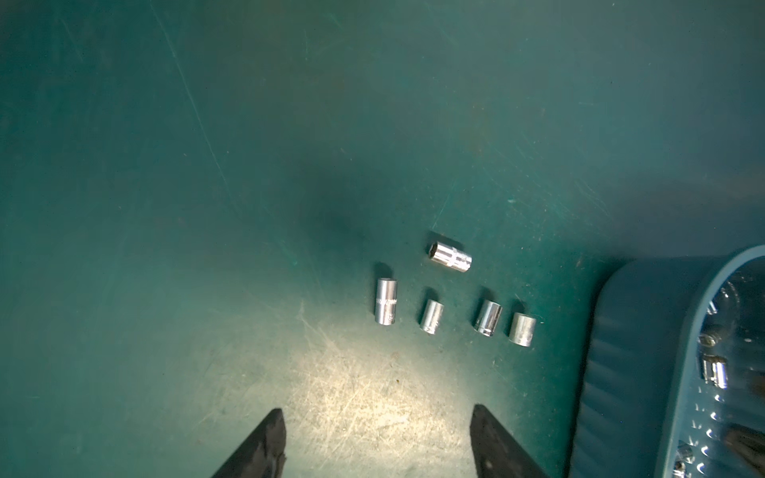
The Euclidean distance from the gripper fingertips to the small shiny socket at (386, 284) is 7.0cm.
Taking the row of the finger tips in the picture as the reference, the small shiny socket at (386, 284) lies above it.
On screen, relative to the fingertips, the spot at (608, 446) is lower.
